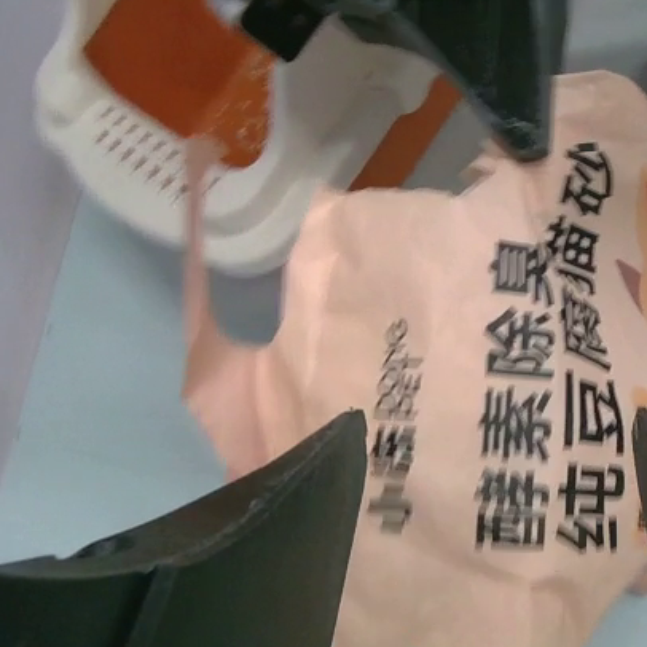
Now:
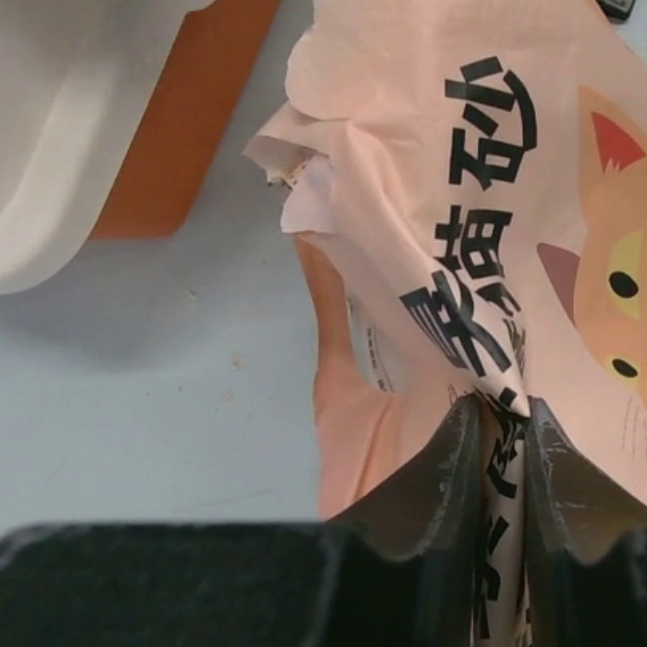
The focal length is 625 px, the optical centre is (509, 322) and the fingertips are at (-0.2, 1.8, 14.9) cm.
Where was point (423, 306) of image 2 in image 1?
[535, 270]
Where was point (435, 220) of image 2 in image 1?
[549, 221]
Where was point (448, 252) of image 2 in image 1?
[554, 241]
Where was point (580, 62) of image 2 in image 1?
[645, 155]
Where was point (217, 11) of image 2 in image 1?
[418, 114]
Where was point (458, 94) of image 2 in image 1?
[571, 157]
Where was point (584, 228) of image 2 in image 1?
[641, 256]
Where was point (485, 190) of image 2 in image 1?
[583, 216]
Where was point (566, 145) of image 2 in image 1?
[630, 200]
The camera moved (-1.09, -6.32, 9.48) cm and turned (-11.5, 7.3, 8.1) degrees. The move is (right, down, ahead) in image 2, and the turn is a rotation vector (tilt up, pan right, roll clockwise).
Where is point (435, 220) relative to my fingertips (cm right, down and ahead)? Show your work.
Match in image 1: (549, 221)
Lens distortion: small
With the camera's turn undone = (549, 221) rotated by (11.5, -7.3, -8.1) degrees = (445, 87)
Shift in y = 87 - 220 = -133 px
Pixels from centre = 87 - 322 = -235 px
Depth = (focal length × move down - pixels from centre × move ahead) / shift = (625 × (-6.32) - (-235) × 9.48) / (-133) = (-3950 - (-2227.8)) / (-133) = -1722.2 / (-133) = 12.9 cm
Right of the camera = (x - centre x) × depth / focal length = (435 - 509) × 12.9 / 625 = -1.5 cm
Down from the camera = (y - centre y) × depth / focal length = (220 - 322) × 12.9 / 625 = -2.1 cm
Offset = (right, down, depth) - fingertips = (-1.5, -2.1, 12.9) - (-0.2, 1.8, 14.9) = (-1.3, -3.9, -2.0) cm
Is that point where the fingertips would close? no
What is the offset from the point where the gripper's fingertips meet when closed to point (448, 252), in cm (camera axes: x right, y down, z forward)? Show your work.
Match in image 1: (554, 241)
Lens distortion: small
With the camera's turn undone = (554, 241) rotated by (11.5, -7.3, -8.1) degrees = (453, 108)
Shift in y = 108 - 252 = -144 px
Pixels from centre = 108 - 322 = -214 px
Depth = (focal length × move down - pixels from centre × move ahead) / shift = (625 × (-6.32) - (-214) × 9.48) / (-144) = (-3950 - (-2028.72)) / (-144) = -1921.28 / (-144) = 13.3 cm
Right of the camera = (x - centre x) × depth / focal length = (448 - 509) × 13.3 / 625 = -1.3 cm
Down from the camera = (y - centre y) × depth / focal length = (252 - 322) × 13.3 / 625 = -1.5 cm
Offset = (right, down, depth) - fingertips = (-1.3, -1.5, 13.3) - (-0.2, 1.8, 14.9) = (-1.1, -3.3, -1.6) cm
Is that point where the fingertips would close? no
